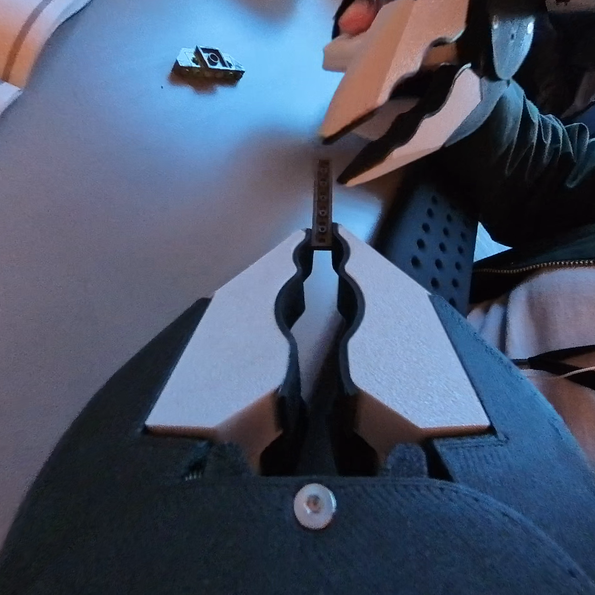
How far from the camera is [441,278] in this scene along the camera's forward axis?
0.265 m

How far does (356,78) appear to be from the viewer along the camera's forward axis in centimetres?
13.1

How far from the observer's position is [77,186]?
0.154m

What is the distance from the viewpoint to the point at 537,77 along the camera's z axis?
821 millimetres

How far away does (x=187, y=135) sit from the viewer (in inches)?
7.56

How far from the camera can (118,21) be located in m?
0.186

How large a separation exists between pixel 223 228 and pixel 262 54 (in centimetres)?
16.0

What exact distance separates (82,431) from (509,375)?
84 millimetres

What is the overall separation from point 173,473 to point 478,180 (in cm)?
36.6

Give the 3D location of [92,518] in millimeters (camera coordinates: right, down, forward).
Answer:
(-30, 32, 59)

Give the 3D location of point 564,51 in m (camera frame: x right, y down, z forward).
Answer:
(0.676, -0.626, 0.769)

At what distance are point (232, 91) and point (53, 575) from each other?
242 mm

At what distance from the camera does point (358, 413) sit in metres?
0.073

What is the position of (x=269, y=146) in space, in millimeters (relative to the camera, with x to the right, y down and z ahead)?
(-18, -103, 226)

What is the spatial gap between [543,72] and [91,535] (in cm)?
118.9

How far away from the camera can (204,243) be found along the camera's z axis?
18.1 cm

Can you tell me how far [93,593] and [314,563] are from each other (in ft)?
0.088

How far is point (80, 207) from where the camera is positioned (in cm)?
15.2
